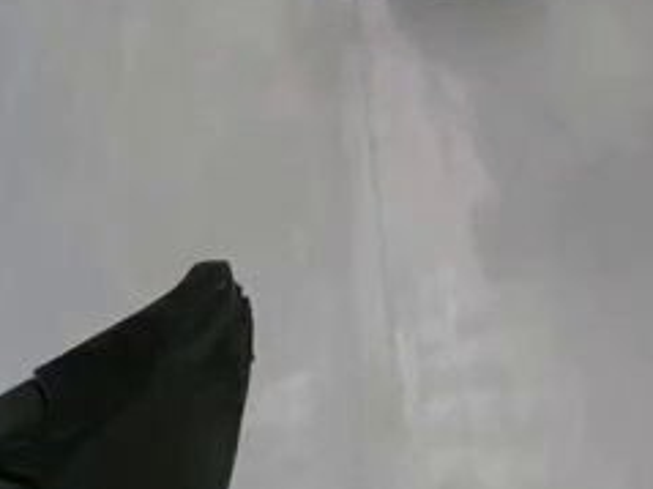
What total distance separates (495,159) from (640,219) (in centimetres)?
6.7

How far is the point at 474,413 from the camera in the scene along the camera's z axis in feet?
1.035

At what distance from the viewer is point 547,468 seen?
0.296 meters

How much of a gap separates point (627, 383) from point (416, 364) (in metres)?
0.077

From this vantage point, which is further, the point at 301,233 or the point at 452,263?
the point at 301,233

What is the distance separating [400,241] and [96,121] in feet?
0.655

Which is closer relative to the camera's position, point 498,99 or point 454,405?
point 454,405

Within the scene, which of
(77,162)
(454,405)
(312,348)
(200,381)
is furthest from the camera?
(77,162)

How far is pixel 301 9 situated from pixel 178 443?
15.80 inches

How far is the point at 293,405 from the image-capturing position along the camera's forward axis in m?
0.347

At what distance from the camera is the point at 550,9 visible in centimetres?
39.4

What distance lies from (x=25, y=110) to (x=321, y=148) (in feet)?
0.642

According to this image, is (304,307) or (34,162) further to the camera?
(34,162)

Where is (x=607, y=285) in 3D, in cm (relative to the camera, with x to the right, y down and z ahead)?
(10.3, 1.5, 31.8)

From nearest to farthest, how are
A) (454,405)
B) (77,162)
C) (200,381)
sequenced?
(200,381) < (454,405) < (77,162)

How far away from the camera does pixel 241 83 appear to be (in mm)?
449

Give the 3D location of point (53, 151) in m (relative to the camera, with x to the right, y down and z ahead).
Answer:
(-0.142, -0.050, 0.480)

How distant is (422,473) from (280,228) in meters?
0.130

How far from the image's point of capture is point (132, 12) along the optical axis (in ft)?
1.698

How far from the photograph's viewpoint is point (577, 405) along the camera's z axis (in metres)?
0.301

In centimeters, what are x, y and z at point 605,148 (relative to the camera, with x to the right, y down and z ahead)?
(11.3, -3.8, 34.6)

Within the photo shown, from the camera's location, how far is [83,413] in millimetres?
72

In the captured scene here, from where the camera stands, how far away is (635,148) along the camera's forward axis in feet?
1.116
